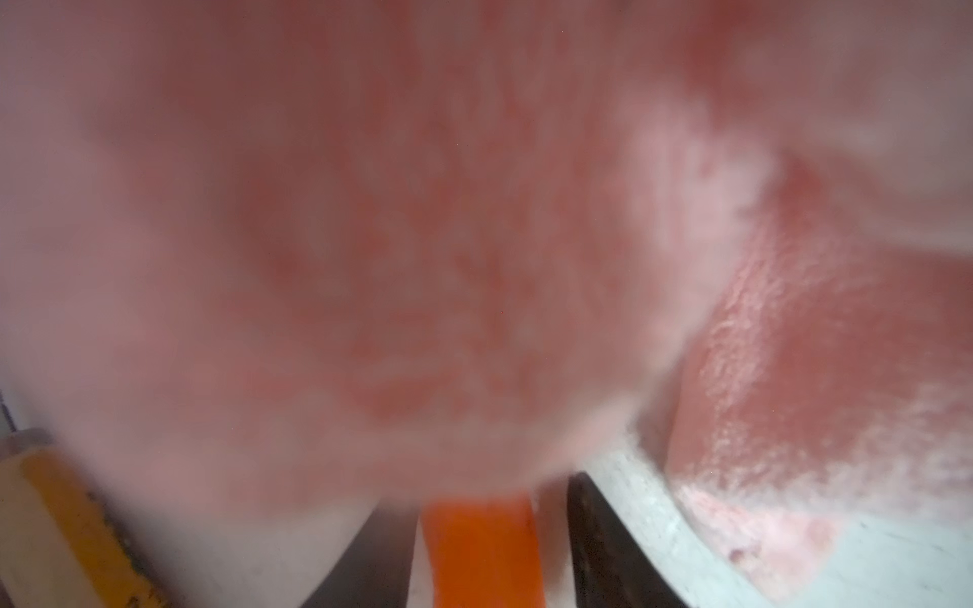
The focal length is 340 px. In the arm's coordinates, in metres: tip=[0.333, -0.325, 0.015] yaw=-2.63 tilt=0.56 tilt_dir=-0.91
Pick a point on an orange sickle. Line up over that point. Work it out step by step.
Orange sickle: pixel (482, 553)
Going straight down, the gripper lands at: (488, 491)
Gap right in the picture ~ 0.000 m
Gap up in the picture ~ -0.009 m
Picture right, in the arm's axes = (cos(yaw), sin(yaw)) = (cos(-2.63), sin(-2.63)) = (-0.872, -0.490)
Picture up, in the arm's axes = (-sin(yaw), cos(yaw)) = (0.490, -0.872)
Move = gap right * picture right + gap up * picture up = 0.000 * (-0.872, -0.490) + (-0.009) * (0.490, -0.872) = (-0.004, 0.008) m
Goal = tip + move = (0.333, -0.325) + (-0.004, 0.008) = (0.329, -0.317) m
Length of the move = sqrt((-0.004)**2 + 0.008**2) = 0.009 m
Lined up before moving (within 0.02 m)? 0.009 < 0.02, so yes
